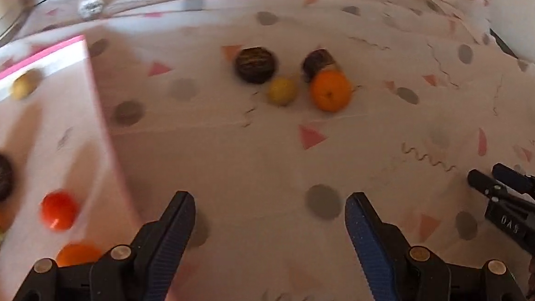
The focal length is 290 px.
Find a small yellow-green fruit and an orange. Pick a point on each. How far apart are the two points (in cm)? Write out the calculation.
Small yellow-green fruit: at (282, 91), depth ≈ 26.4 cm
Orange: at (80, 254), depth ≈ 12.4 cm
Difference across the image ≈ 15.9 cm
Depth difference = 26.4 − 12.4 = 14.0 cm
Total distance = √(difference across the image² + depth difference²) = √(15.9² + 14.0²) = 21.2 cm
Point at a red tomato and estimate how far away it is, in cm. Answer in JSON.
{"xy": [59, 209], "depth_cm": 14.9}
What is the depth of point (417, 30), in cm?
40.5
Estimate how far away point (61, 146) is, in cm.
19.9
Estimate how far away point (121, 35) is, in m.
0.298
